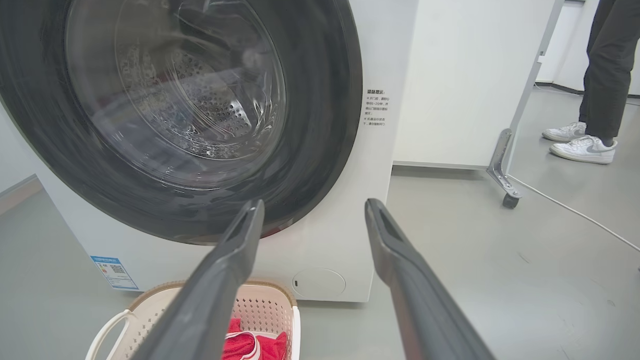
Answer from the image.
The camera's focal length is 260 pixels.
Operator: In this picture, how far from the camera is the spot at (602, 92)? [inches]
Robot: 52.0 in
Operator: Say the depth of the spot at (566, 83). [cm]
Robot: 277.9 cm
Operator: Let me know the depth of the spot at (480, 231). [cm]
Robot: 83.9 cm
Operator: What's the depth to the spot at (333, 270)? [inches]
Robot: 20.7 in
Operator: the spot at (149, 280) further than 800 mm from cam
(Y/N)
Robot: N
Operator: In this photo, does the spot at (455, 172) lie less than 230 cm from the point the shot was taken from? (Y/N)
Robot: Y
